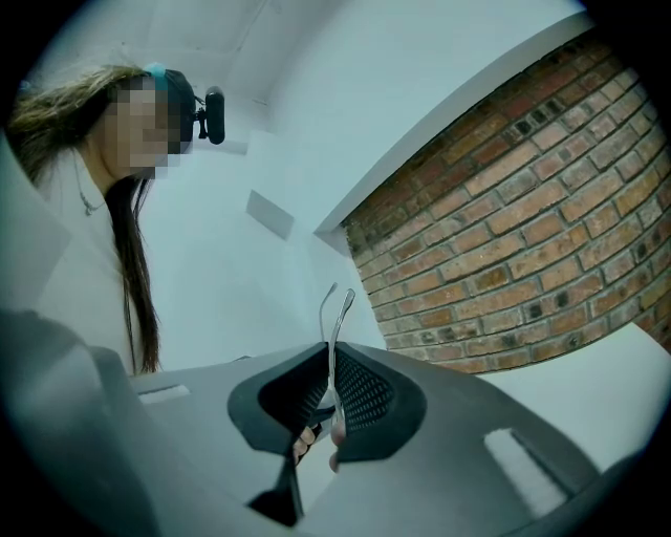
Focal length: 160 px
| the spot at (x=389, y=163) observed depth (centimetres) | 39.6 |
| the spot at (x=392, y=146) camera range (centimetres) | 33.8 |
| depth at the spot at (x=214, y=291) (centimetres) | 43.5 |
